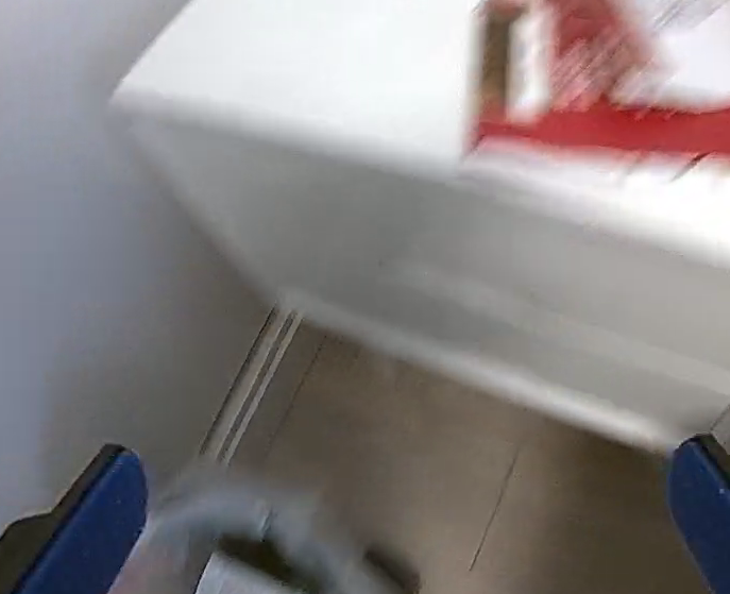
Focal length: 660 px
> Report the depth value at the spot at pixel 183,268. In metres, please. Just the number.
0.660
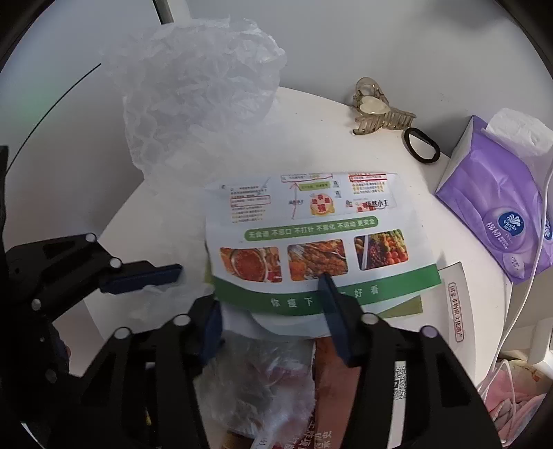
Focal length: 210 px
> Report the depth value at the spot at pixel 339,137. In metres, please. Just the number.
0.215
